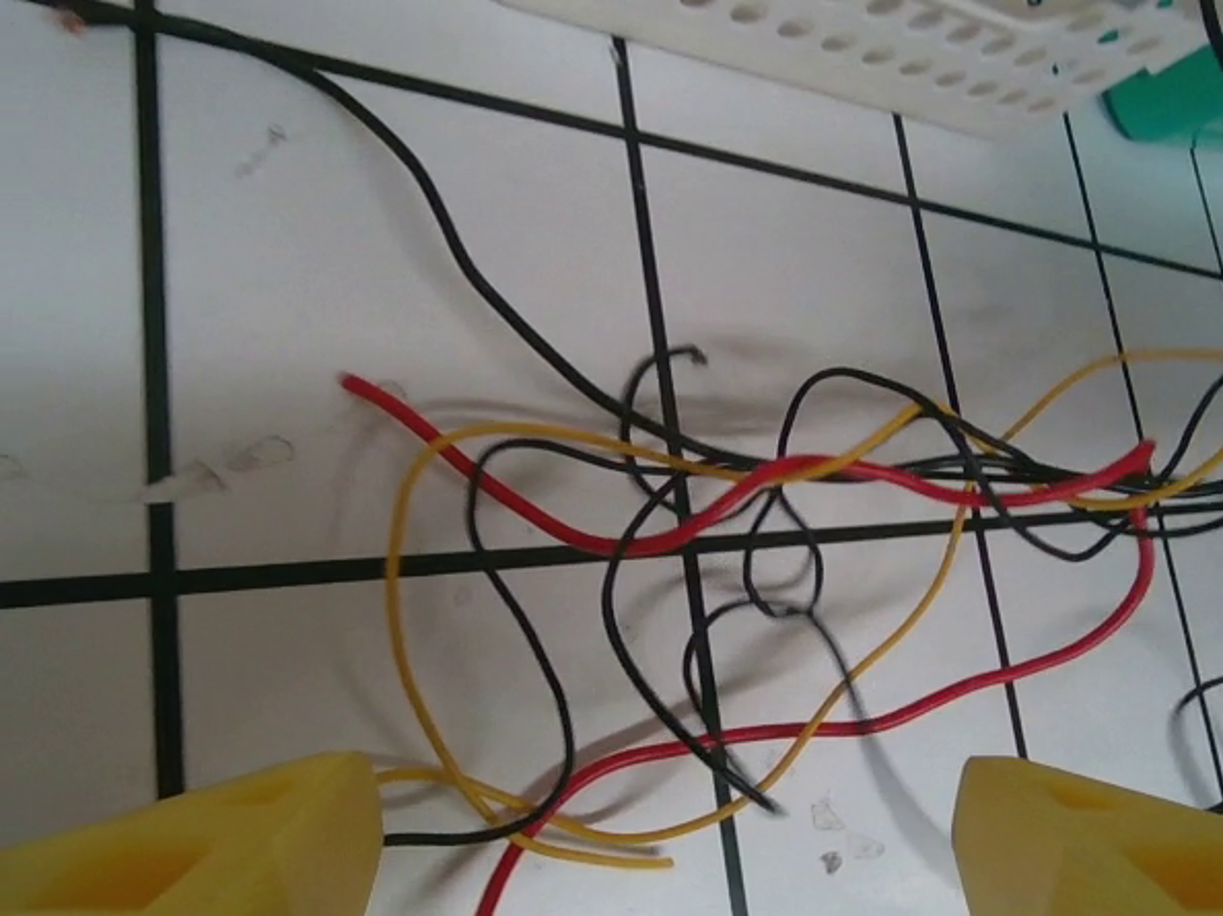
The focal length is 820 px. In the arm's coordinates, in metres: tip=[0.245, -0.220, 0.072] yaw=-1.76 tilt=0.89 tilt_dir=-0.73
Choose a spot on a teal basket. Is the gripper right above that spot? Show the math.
Teal basket: at (1182, 103)
Where the gripper would land: (475, 769)
Error right in the image ≈ 0.247 m
Error up in the image ≈ 0.231 m
Image right, in the arm's axes = (cos(yaw), sin(yaw)) = (cos(-1.76), sin(-1.76)) = (-0.188, -0.982)
Image up, in the arm's axes = (-sin(yaw), cos(yaw)) = (0.982, -0.188)
Move = error right * image right + error up * image up = 0.247 * (-0.188, -0.982) + 0.231 * (0.982, -0.188) = (0.180, -0.286) m
New position = tip + move = (0.245, -0.220) + (0.180, -0.286) = (0.425, -0.506) m
Distance to move = sqrt(0.180^2 + (-0.286)^2) = 0.338 m
Lined up (within 0.02 m)? 0.338 >= 0.02, so no
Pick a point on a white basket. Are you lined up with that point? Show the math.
White basket: at (976, 66)
Where the gripper would land: (475, 769)
Error right in the image ≈ 0.121 m
Error up in the image ≈ 0.183 m
Image right, in the arm's axes = (cos(yaw), sin(yaw)) = (cos(-1.76), sin(-1.76)) = (-0.188, -0.982)
Image up, in the arm's axes = (-sin(yaw), cos(yaw)) = (0.982, -0.188)
Move = error right * image right + error up * image up = 0.121 * (-0.188, -0.982) + 0.183 * (0.982, -0.188) = (0.157, -0.153) m
New position = tip + move = (0.245, -0.220) + (0.157, -0.153) = (0.402, -0.373) m
Distance to move = sqrt(0.157^2 + (-0.153)^2) = 0.219 m
Lined up (within 0.02 m)? 0.219 >= 0.02, so no
